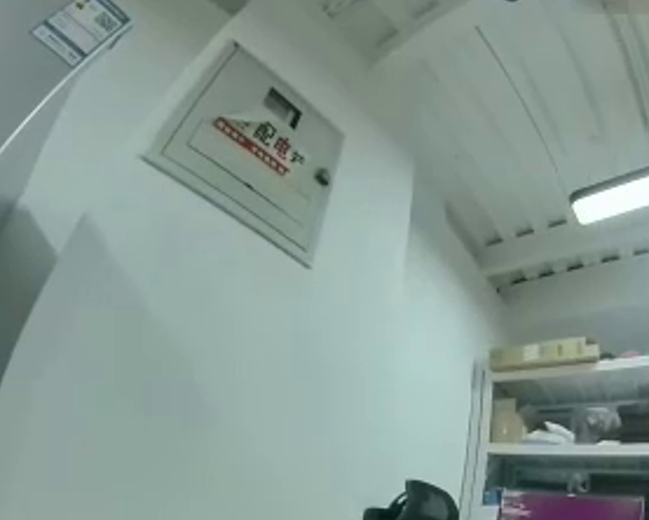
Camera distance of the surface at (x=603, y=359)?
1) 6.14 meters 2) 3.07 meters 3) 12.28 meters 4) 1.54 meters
4)
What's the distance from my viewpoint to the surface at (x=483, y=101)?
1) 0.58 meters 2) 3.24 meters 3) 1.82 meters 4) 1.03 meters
3)
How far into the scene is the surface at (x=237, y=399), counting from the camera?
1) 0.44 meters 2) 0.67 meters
2)
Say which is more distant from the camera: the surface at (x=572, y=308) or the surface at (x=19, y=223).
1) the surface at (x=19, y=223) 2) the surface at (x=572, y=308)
2)
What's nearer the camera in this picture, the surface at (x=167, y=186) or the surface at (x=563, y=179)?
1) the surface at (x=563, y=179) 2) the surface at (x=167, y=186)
2)
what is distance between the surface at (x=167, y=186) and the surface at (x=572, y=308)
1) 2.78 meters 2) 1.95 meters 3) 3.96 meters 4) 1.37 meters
1)
